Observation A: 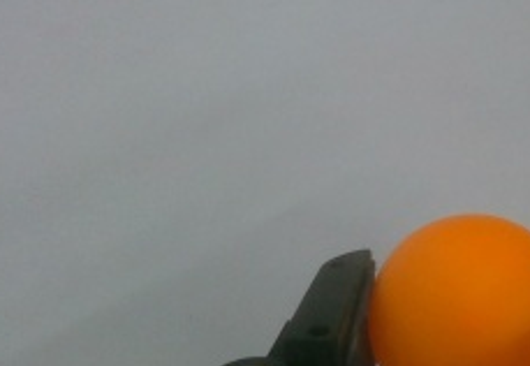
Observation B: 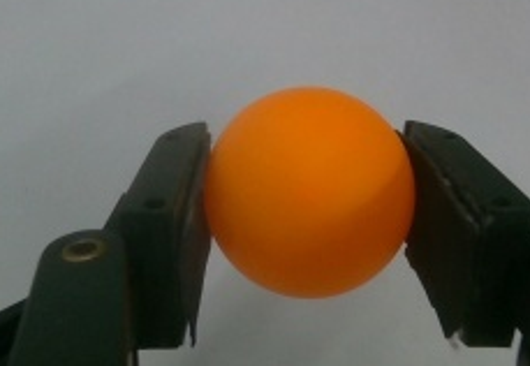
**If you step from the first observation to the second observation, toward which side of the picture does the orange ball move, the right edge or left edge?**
left edge

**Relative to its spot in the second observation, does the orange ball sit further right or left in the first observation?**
right

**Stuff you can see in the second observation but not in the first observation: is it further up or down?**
down

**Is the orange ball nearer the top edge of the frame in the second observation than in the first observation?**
yes

